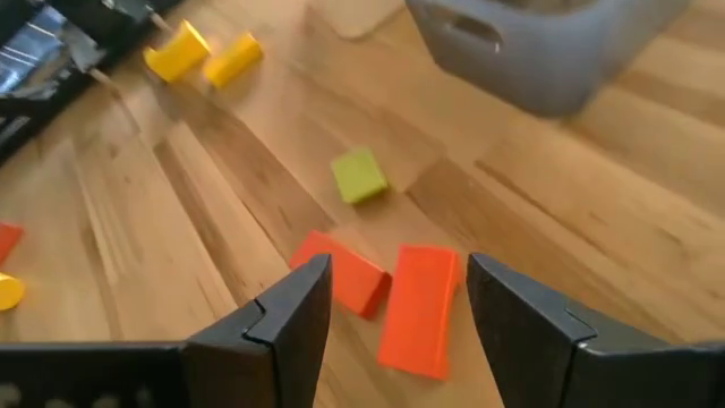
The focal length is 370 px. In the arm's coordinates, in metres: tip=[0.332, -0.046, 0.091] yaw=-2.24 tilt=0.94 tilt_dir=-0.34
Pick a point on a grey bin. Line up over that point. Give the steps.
Grey bin: pixel (539, 50)
Going straight down, the gripper lands at: (467, 330)
Offset right in the image ≈ 0.060 m
Offset up in the image ≈ 0.115 m
Image right, in the arm's axes = (cos(yaw), sin(yaw)) = (cos(-2.24), sin(-2.24)) = (-0.620, -0.784)
Image up, in the arm's axes = (-sin(yaw), cos(yaw)) = (0.784, -0.620)
Move = offset right * image right + offset up * image up = 0.060 * (-0.620, -0.784) + 0.115 * (0.784, -0.620) = (0.053, -0.118) m
New position = tip + move = (0.332, -0.046) + (0.053, -0.118) = (0.385, -0.164) m
Distance to move = sqrt(0.053^2 + (-0.118)^2) = 0.129 m
Lined up already (within 0.02 m)? 0.129 >= 0.02, so no
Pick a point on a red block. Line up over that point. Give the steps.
Red block: pixel (426, 278)
Going straight down, the gripper lands at: (467, 330)
Offset right in the image ≈ -0.012 m
Offset up in the image ≈ 0.022 m
Image right, in the arm's axes = (cos(yaw), sin(yaw)) = (cos(-2.24), sin(-2.24)) = (-0.620, -0.784)
Image up, in the arm's axes = (-sin(yaw), cos(yaw)) = (0.784, -0.620)
Move = offset right * image right + offset up * image up = -0.012 * (-0.620, -0.784) + 0.022 * (0.784, -0.620) = (0.025, -0.004) m
New position = tip + move = (0.332, -0.046) + (0.025, -0.004) = (0.357, -0.050) m
Distance to move = sqrt(0.025^2 + (-0.004)^2) = 0.025 m
Lined up already (within 0.02 m)? 0.025 >= 0.02, so no
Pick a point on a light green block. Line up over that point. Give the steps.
Light green block: pixel (360, 179)
Going straight down, the gripper lands at: (467, 330)
Offset right in the image ≈ -0.053 m
Offset up in the image ≈ 0.094 m
Image right, in the arm's axes = (cos(yaw), sin(yaw)) = (cos(-2.24), sin(-2.24)) = (-0.620, -0.784)
Image up, in the arm's axes = (-sin(yaw), cos(yaw)) = (0.784, -0.620)
Move = offset right * image right + offset up * image up = -0.053 * (-0.620, -0.784) + 0.094 * (0.784, -0.620) = (0.107, -0.017) m
New position = tip + move = (0.332, -0.046) + (0.107, -0.017) = (0.439, -0.063) m
Distance to move = sqrt(0.107^2 + (-0.017)^2) = 0.108 m
Lined up already (within 0.02 m)? 0.108 >= 0.02, so no
